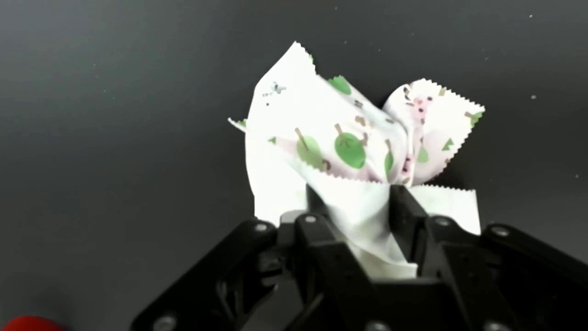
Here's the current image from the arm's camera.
- Which is nearer to us in this shot, the cloth at [349, 151] or the spot at pixel [533, 36]?
- The cloth at [349, 151].
- At what distance from the camera does the spot at pixel [140, 127] appear?
- Roughly 19.9 centimeters.
- I'd like the distance from the camera to the spot at pixel [472, 118].
- Roughly 19.3 centimeters.
- Straight-line distance, the spot at pixel [522, 200] to the cloth at [349, 151]?
- Roughly 13.5 centimeters.
- So which is further, the spot at pixel [52, 59] or the spot at pixel [281, 137]?
- The spot at pixel [52, 59].
- Which is farther away in this picture, the spot at pixel [289, 125] or the spot at pixel [522, 200]?
- The spot at pixel [522, 200].
